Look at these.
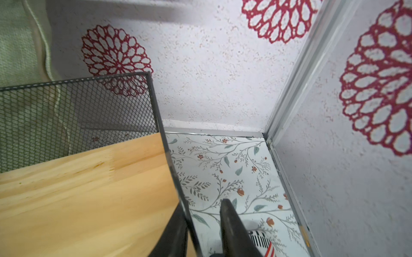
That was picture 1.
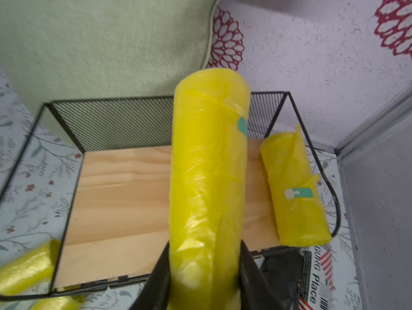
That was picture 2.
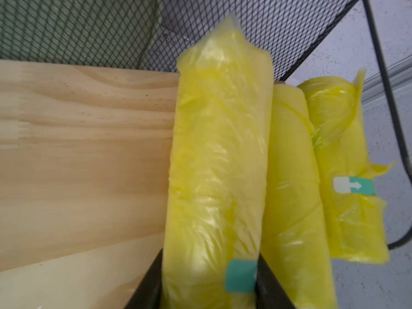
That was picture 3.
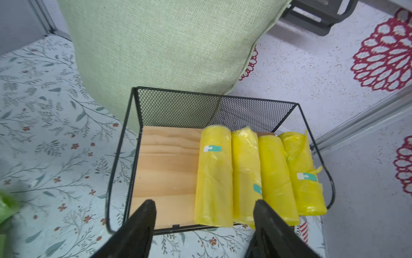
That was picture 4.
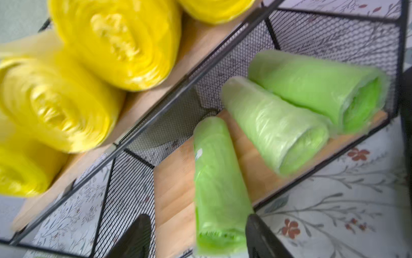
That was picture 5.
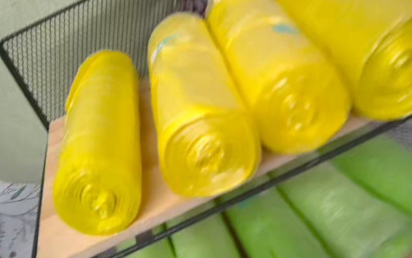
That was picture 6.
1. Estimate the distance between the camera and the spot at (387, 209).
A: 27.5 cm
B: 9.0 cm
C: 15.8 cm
A
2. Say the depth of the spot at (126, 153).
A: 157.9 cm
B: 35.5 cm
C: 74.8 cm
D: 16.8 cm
D
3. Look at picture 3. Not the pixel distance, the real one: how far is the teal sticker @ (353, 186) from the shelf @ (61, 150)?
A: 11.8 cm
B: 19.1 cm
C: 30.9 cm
B
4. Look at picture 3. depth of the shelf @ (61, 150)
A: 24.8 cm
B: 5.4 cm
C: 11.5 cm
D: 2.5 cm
C
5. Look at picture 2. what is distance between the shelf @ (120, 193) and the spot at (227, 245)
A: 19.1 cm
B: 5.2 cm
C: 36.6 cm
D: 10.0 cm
A
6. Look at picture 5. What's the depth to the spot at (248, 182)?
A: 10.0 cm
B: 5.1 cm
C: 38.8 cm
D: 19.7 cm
D
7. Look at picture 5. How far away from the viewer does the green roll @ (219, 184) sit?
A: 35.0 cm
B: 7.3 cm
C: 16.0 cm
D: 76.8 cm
C
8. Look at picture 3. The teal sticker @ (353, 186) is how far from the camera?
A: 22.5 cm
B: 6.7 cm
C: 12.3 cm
C
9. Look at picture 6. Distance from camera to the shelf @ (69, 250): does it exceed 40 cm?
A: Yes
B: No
B
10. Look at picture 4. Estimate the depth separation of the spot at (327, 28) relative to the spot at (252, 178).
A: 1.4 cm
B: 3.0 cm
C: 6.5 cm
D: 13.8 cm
C
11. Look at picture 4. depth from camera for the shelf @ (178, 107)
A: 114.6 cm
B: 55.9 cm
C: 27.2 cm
C
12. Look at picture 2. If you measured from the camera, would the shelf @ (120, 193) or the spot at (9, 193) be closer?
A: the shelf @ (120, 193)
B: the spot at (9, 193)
A
